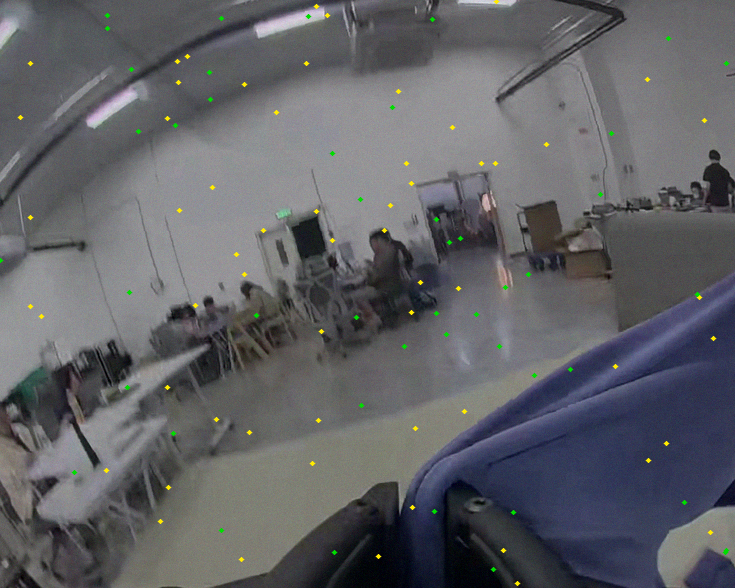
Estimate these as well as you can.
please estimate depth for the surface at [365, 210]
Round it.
6.6 metres

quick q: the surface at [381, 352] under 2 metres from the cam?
no

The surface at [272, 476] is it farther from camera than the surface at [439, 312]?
no

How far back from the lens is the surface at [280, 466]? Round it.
1.0 metres

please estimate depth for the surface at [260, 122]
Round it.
6.3 metres

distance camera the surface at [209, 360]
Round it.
4.6 metres

